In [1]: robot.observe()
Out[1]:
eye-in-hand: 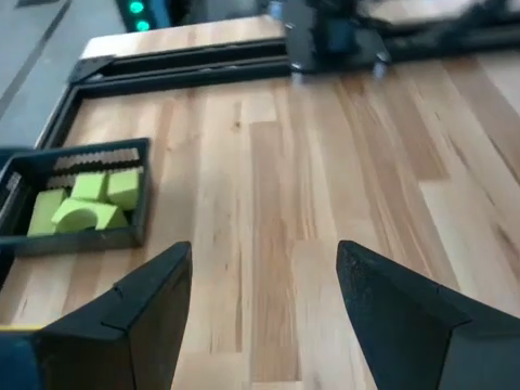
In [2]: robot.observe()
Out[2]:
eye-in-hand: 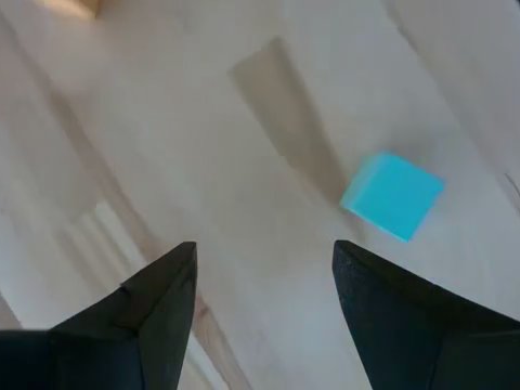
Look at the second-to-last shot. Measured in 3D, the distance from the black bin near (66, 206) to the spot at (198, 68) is 27 centimeters.
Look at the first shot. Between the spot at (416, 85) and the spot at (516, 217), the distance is 20 centimeters.
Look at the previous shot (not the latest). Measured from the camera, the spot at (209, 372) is 26 centimeters away.
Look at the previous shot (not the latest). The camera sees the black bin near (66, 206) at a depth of 33 centimeters.
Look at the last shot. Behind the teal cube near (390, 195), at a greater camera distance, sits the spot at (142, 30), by 4 centimeters.
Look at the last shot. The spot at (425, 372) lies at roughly 7 centimeters from the camera.
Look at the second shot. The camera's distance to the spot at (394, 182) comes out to 15 centimeters.
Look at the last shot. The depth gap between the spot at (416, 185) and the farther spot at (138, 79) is 4 centimeters.
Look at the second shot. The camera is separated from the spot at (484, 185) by 19 centimeters.
